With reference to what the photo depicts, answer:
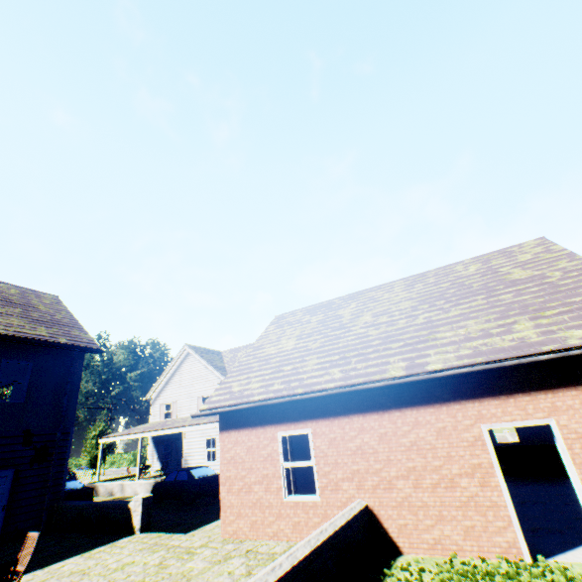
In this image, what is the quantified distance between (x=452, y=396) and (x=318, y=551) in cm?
411

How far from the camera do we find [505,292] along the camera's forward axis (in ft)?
29.6

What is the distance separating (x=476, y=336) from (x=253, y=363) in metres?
7.26

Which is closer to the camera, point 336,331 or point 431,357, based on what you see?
point 431,357

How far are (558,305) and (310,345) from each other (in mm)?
6781

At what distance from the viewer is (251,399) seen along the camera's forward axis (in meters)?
9.35

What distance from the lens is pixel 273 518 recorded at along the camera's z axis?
8.25 m

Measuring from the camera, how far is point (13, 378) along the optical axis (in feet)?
57.1

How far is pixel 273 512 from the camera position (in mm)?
8291

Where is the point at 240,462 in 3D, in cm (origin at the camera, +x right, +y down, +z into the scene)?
(-145, 489, 915)

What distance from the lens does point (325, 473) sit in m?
7.94

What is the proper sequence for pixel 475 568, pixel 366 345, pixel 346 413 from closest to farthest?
1. pixel 475 568
2. pixel 346 413
3. pixel 366 345

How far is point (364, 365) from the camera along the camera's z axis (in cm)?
853

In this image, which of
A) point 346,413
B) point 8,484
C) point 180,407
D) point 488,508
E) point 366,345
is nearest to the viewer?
point 488,508

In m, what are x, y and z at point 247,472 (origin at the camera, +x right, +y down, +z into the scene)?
(-1.22, 5.06, 8.96)

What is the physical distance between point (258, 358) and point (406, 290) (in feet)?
20.4

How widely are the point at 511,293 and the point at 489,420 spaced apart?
3903 mm

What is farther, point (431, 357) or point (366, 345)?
point (366, 345)

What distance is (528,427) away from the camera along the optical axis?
46.1 feet

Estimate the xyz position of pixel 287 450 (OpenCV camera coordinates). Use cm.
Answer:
(-16, 624, 1256)

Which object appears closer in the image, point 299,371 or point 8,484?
point 299,371

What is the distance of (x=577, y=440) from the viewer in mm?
5977

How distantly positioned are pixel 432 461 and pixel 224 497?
577cm
